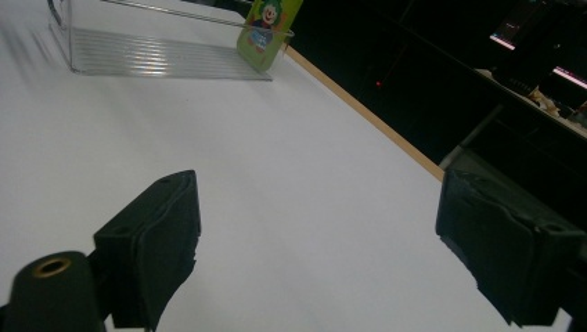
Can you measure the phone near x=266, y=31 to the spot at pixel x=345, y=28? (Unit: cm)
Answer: 128.9 cm.
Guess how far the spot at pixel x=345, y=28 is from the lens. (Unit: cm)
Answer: 150.9 cm.
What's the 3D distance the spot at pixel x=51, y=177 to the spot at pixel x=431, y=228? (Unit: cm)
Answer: 34.0 cm.
